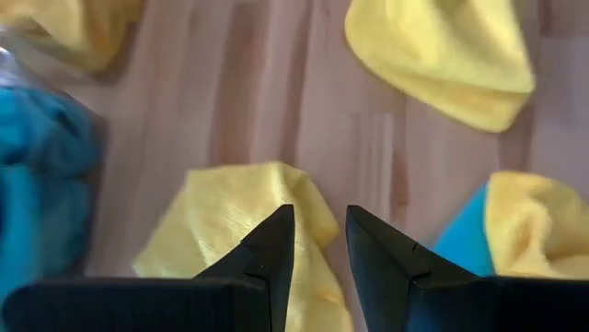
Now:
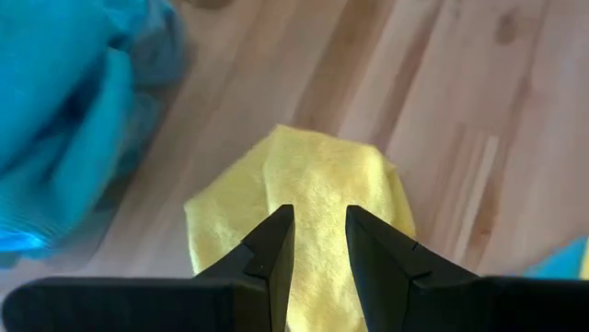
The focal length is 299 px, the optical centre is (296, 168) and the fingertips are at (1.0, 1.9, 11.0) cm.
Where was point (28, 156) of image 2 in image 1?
out of view
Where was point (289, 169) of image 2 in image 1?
[207, 208]
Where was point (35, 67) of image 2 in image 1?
out of view
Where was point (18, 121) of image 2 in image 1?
out of view
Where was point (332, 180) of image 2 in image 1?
[244, 206]
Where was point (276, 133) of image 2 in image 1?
[190, 181]
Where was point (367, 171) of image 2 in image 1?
[272, 190]
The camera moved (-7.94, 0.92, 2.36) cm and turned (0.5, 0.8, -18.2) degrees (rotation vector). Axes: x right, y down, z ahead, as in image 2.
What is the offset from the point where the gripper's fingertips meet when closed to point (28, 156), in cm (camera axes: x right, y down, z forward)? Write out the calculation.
Same point in image 1: out of view, so can't triangulate
Depth ≈ 14.7 cm
Right of the camera ≈ -13.4 cm
Down from the camera ≈ -0.6 cm
From the fingertips = (right, down, depth) - fingertips = (-13.4, -0.6, 14.7) - (1.0, 1.9, 11.0) = (-14.4, -2.5, 3.7) cm
Between the fingers? no
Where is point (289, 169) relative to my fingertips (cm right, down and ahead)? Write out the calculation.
Same point in image 1: (207, 208)
Lens distortion: small
Corrected for the turn = (207, 208) rotated by (-0.5, -0.8, 18.2) degrees = (194, 180)
Disparity in x = 194 - 289 = -95 px
Pixels from centre = 194 - 296 = -102 px
Depth = (focal length × move right - pixels from centre × move ahead) / disparity = (299 × (-7.94) - (-102) × 2.36) / (-95) = (-2374.06 - (-240.72)) / (-95) = -2133.34 / (-95) = 22.5 cm
Right of the camera = (x - centre x) × depth / focal length = (289 - 296) × 22.5 / 299 = -0.5 cm
Down from the camera = (y - centre y) × depth / focal length = (169 - 168) × 22.5 / 299 = 0.1 cm
From the fingertips = (right, down, depth) - fingertips = (-0.5, 0.1, 22.5) - (1.0, 1.9, 11.0) = (-1.5, -1.8, 11.5) cm
Between the fingers? no
